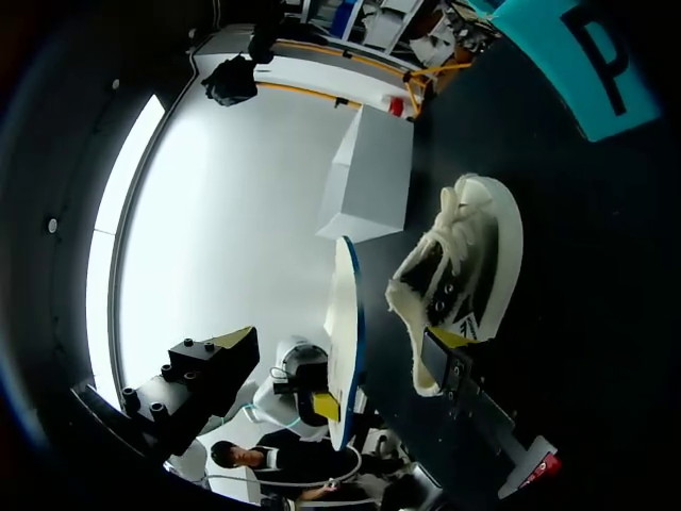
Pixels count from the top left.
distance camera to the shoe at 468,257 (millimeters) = 188
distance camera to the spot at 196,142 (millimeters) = 1472
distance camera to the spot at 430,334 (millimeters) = 100
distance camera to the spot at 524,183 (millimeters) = 180
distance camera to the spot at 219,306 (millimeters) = 1486
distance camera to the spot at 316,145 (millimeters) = 1672
